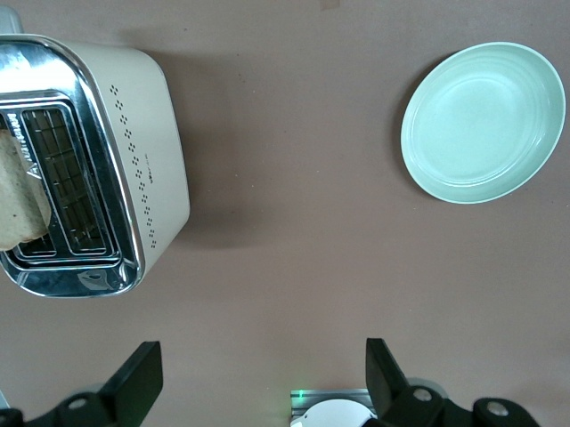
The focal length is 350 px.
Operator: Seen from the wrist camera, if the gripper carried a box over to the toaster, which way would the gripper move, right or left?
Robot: left
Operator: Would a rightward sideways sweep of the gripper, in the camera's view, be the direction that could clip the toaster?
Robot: no
